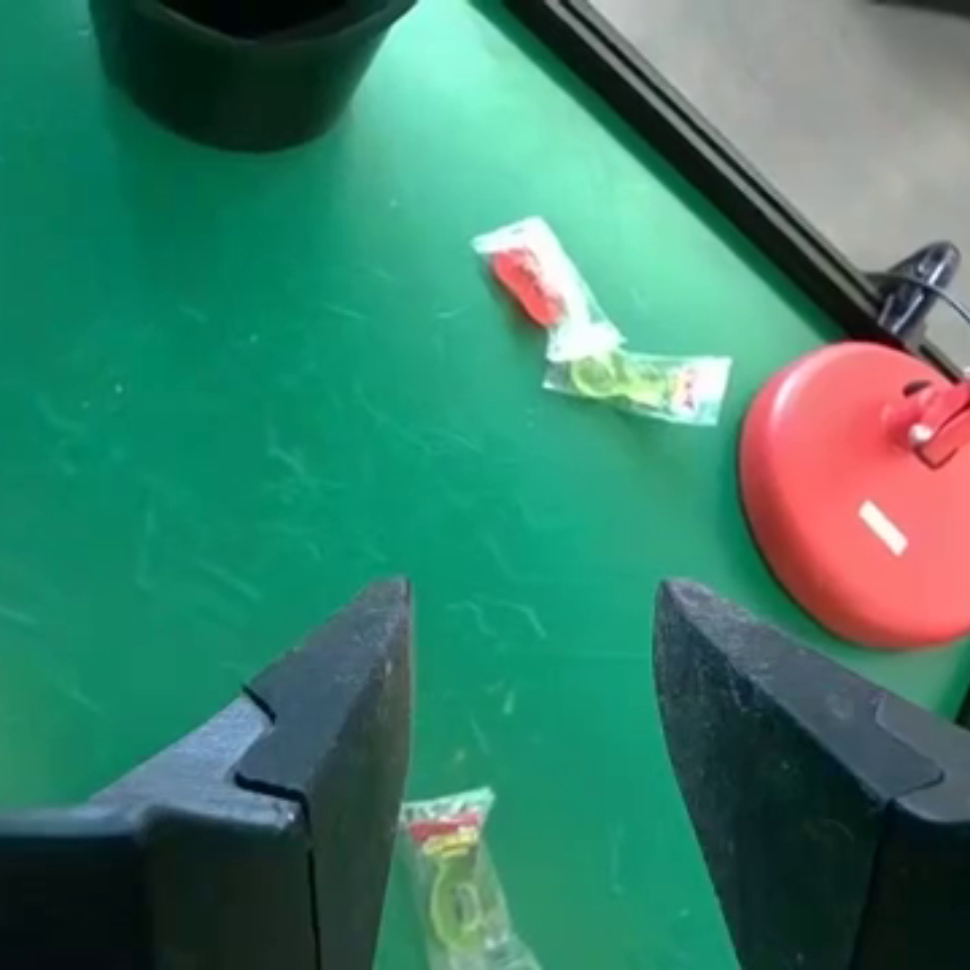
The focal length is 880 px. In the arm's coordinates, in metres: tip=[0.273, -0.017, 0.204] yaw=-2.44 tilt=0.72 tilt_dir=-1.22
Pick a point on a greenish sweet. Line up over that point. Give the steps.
Greenish sweet: at (454, 868)
Going straight down, the gripper lands at: (322, 711)
Offset right in the picture ≈ 0.048 m
Offset up in the picture ≈ -0.052 m
Picture right, in the arm's axes = (cos(yaw), sin(yaw)) = (cos(-2.44), sin(-2.44)) = (-0.764, -0.645)
Picture up, in the arm's axes = (-sin(yaw), cos(yaw)) = (0.645, -0.764)
Move = offset right × picture right + offset up × picture up = 0.048 × (-0.764, -0.645) + (-0.052) × (0.645, -0.764) = (-0.070, 0.009) m
Target = tip + move = (0.273, -0.017) + (-0.070, 0.009) = (0.203, -0.008) m
Distance to move = √((-0.070)² + 0.009²) = 0.071 m
Already lined up (within 0.02 m)? 0.071 ≥ 0.02, so no
